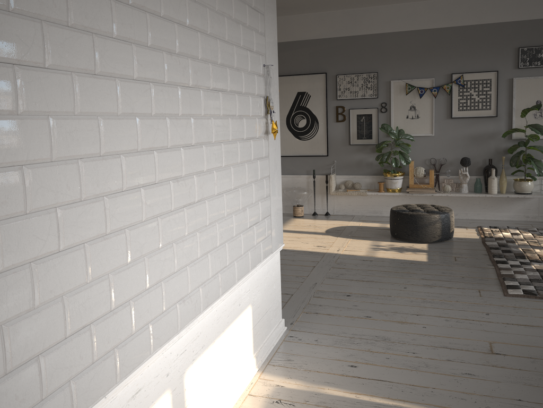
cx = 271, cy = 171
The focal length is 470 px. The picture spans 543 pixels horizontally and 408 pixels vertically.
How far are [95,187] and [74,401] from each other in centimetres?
59

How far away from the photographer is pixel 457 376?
2.55 meters

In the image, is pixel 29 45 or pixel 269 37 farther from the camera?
pixel 269 37

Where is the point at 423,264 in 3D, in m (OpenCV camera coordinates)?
(1.47, 0.90, 4.53)

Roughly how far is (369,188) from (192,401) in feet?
17.4

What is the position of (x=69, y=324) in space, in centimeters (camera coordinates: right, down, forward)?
(-55, 42, 128)

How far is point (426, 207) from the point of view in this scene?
18.4 ft

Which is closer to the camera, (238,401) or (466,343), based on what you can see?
(238,401)

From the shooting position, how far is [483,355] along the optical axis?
2.77 m

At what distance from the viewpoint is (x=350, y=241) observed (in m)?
5.50

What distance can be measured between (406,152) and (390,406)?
4396mm

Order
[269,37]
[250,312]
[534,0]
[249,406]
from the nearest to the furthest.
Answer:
[249,406]
[250,312]
[269,37]
[534,0]

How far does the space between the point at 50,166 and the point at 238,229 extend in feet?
4.22

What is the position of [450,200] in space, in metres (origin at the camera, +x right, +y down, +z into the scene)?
(2.52, 0.39, 6.58)

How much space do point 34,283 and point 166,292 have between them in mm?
630

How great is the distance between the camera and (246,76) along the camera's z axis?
2492 mm

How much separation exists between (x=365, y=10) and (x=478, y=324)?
4822mm

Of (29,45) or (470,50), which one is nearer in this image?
(29,45)

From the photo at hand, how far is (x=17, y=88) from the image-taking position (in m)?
1.12

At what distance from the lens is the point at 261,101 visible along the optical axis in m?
2.71

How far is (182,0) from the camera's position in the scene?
1.85m

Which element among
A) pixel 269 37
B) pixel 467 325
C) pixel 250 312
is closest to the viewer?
pixel 250 312

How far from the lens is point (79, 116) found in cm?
132
